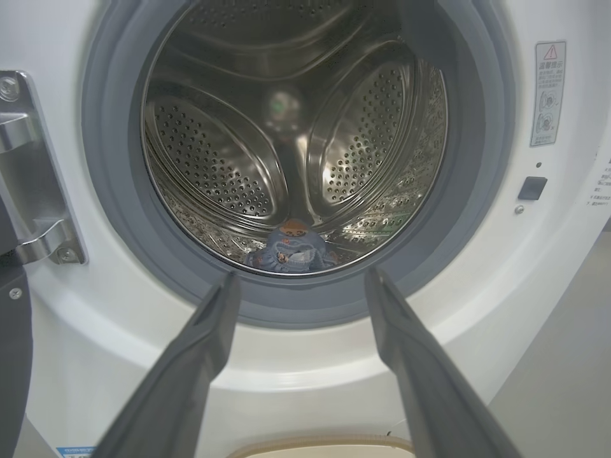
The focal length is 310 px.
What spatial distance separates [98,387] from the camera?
304 mm

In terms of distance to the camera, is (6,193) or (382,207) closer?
(6,193)

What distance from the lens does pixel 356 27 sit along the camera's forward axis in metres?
0.467

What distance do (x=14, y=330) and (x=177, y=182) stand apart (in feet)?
1.210

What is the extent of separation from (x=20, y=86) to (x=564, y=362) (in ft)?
3.109

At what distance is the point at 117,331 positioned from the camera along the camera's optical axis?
28.5cm

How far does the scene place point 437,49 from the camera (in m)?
0.225

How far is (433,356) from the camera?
69mm

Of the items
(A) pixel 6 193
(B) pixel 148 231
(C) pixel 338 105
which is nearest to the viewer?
(A) pixel 6 193

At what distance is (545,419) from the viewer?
550 mm

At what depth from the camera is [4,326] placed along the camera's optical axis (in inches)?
7.64

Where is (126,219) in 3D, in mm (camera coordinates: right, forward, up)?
(-132, 233, 7)

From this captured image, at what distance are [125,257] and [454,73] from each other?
0.294 metres

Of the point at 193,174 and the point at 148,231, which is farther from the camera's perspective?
the point at 193,174

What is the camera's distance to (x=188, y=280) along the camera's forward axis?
278mm

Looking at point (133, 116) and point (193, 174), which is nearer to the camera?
point (133, 116)

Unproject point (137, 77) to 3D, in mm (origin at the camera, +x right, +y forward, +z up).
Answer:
(-102, 188, 92)

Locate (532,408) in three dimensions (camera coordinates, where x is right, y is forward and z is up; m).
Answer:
(0.419, 0.569, -0.334)

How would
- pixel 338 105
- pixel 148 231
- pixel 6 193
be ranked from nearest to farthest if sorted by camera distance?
pixel 6 193
pixel 148 231
pixel 338 105

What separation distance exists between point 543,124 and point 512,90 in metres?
0.047

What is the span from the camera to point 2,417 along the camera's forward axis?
0.203 m

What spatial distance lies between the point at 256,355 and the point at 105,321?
14.8cm

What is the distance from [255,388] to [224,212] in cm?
32.7
